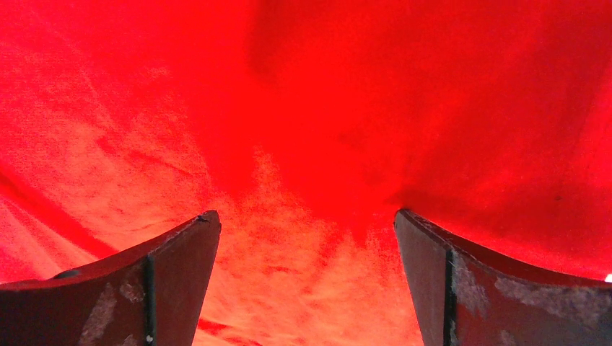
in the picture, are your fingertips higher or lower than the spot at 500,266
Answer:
higher
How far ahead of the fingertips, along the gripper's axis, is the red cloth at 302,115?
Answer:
0.026 metres
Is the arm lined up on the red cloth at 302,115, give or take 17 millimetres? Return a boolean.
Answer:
false
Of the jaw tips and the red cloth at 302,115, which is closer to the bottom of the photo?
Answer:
the jaw tips
